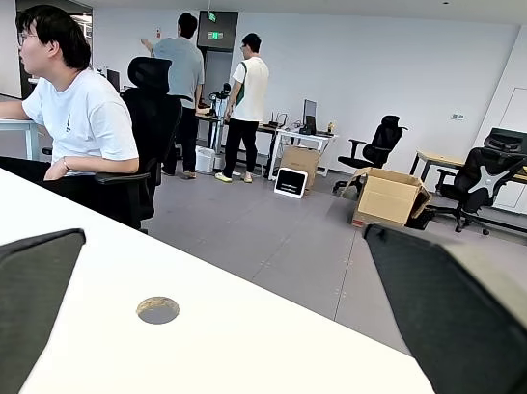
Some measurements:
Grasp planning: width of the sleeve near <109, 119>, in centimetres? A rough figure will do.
I'd say 13 centimetres.
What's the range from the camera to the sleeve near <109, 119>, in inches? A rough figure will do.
The camera is 40 inches from the sleeve near <109, 119>.
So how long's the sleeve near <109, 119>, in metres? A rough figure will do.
Approximately 0.20 metres.
